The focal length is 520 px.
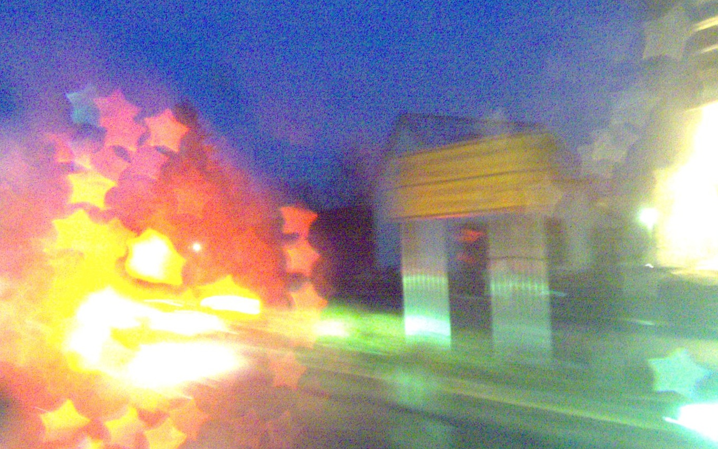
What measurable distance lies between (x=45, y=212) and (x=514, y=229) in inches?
2669

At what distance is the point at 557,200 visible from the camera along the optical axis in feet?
19.8

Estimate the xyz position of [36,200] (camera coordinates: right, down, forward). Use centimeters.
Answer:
(-3858, -278, 6049)

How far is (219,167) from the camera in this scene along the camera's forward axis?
213ft

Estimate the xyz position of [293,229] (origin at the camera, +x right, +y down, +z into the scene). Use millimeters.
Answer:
(-4799, 385, 37733)

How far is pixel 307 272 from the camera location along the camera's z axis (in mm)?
36079

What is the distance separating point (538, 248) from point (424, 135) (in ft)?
6.67

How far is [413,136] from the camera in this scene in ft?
23.1

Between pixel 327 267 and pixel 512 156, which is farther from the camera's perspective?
pixel 327 267

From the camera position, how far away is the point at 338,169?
4874 cm

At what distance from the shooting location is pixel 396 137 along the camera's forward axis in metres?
7.18

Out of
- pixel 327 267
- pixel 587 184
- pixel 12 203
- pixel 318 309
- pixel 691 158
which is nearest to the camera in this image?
pixel 587 184

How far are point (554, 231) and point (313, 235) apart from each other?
2931 cm

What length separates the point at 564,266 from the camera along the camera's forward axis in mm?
5942

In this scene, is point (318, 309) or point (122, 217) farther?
point (122, 217)

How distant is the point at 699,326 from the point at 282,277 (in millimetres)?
31674

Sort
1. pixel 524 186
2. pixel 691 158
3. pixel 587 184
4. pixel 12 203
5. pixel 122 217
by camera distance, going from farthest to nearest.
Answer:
1. pixel 122 217
2. pixel 12 203
3. pixel 691 158
4. pixel 524 186
5. pixel 587 184

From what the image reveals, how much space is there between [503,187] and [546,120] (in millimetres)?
864

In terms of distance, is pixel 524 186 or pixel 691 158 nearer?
pixel 524 186

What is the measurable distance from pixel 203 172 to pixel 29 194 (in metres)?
20.6

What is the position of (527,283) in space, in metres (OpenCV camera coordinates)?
(1.96, 0.68, 6.18)

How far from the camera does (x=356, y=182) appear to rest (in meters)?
45.9

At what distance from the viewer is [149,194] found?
206ft
